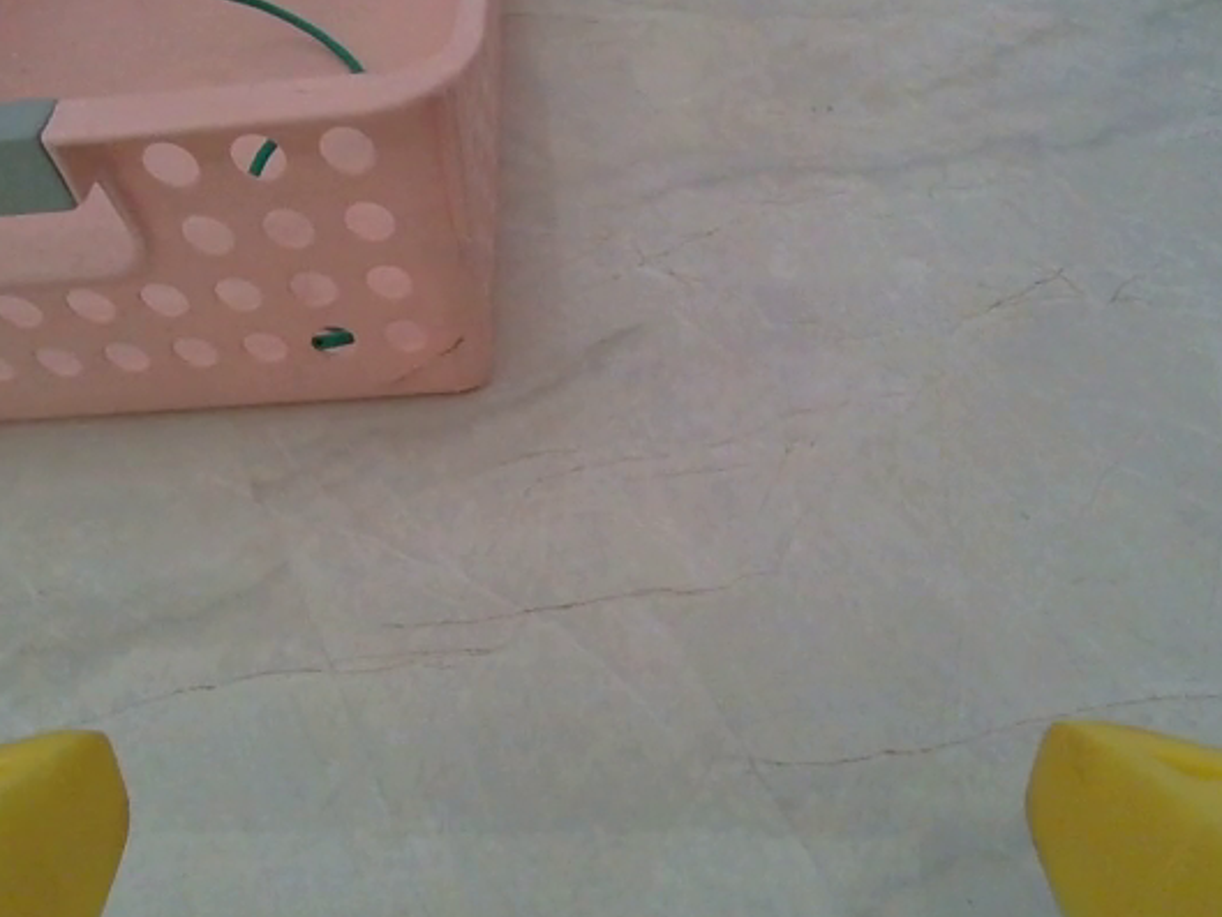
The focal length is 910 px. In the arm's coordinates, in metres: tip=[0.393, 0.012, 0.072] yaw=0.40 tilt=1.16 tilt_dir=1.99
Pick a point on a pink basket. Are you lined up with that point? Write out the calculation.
Pink basket: pixel (294, 118)
Spot straight below the gripper: (595, 912)
Error right in the picture: about -0.039 m
Error up in the picture: about 0.088 m
Picture right, in the arm's axes = (cos(yaw), sin(yaw)) = (cos(0.40), sin(0.40)) = (0.921, 0.389)
Picture up, in the arm's axes = (-sin(yaw), cos(yaw)) = (-0.389, 0.921)
Move = error right * picture right + error up * picture up = -0.039 * (0.921, 0.389) + 0.088 * (-0.389, 0.921) = (-0.070, 0.066) m
New position = tip + move = (0.393, 0.012) + (-0.070, 0.066) = (0.323, 0.078) m
Length of the move = sqrt((-0.070)^2 + 0.066^2) = 0.096 m
Lined up (within 0.02 m)? 0.096 >= 0.02, so no
